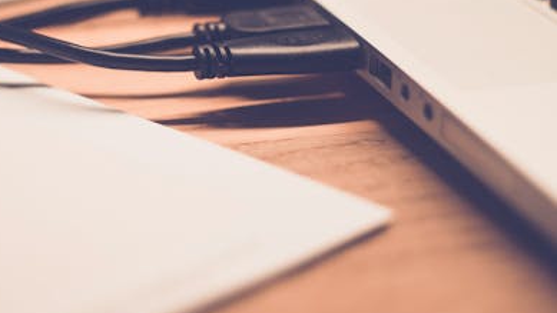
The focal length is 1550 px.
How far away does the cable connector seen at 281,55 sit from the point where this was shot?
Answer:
Roughly 356mm from the viewpoint.
